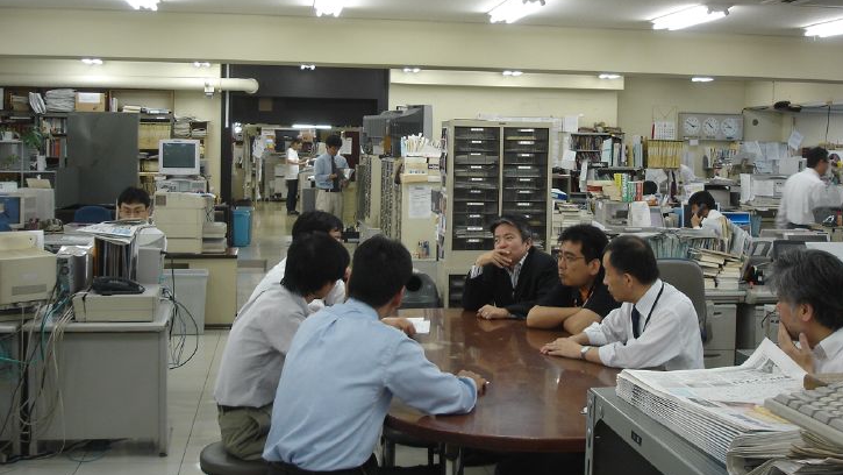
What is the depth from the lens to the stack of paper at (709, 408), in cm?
121.7
